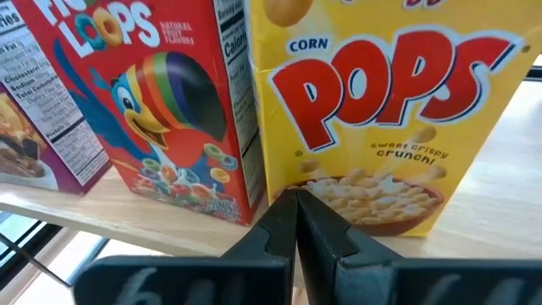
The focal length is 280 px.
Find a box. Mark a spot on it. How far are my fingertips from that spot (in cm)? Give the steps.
Where the fingertips would meet: pixel (298, 202), depth: about 11.0 cm
Box: pixel (388, 76), depth: about 7.2 cm
Ahead = object depth - fingertip depth = 7.2 - 11.0 = -3.8 cm
Right of the fingertips: about 2.1 cm
Down from the fingertips: about -4.0 cm
Straight-line distance = sqrt(ahead^2 + right^2 + down^2) = sqrt((-3.8)^2 + 2.1^2 + (-4.0)^2) = 5.9 cm
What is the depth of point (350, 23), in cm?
6.5
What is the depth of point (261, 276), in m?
0.04
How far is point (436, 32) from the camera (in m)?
0.06
